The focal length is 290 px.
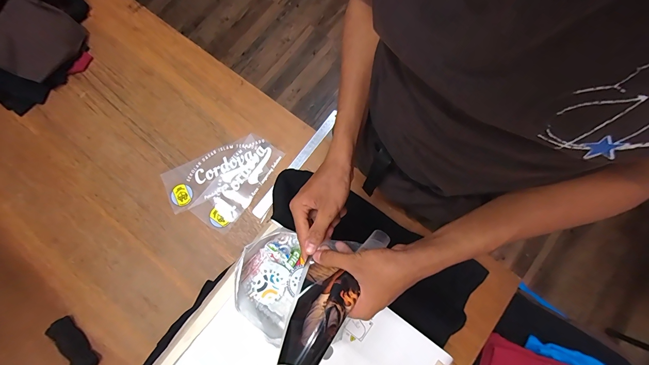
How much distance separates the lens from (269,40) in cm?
170.7

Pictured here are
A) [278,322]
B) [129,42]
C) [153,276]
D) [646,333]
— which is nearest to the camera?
[278,322]

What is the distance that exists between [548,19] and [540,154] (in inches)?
5.00

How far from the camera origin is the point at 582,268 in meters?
1.483

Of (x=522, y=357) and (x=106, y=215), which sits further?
(x=522, y=357)

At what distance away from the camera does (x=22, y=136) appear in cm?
72.8

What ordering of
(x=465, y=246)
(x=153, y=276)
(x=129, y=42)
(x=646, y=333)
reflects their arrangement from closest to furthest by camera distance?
(x=465, y=246) < (x=153, y=276) < (x=129, y=42) < (x=646, y=333)

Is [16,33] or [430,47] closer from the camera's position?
[430,47]

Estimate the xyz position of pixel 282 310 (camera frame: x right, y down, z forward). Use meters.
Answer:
(-0.070, 0.216, 0.490)

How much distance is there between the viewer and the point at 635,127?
0.603 ft

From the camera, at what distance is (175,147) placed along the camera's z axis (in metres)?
0.733

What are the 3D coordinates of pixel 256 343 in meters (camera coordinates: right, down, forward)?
(-0.116, 0.275, 0.497)

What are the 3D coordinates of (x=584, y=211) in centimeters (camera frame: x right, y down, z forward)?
(28.0, 3.1, 31.3)

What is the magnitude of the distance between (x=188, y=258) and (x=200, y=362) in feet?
0.835

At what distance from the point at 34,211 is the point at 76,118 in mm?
245

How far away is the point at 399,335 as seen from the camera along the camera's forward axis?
1.647 ft

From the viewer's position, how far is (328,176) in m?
0.381

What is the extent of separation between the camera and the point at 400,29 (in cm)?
25.3

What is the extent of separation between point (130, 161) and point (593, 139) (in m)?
0.866

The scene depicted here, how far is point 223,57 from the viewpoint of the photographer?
5.366 ft

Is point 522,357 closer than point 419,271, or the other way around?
point 419,271

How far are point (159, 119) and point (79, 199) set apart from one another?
27.1 cm

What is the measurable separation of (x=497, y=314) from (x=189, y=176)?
2.588ft
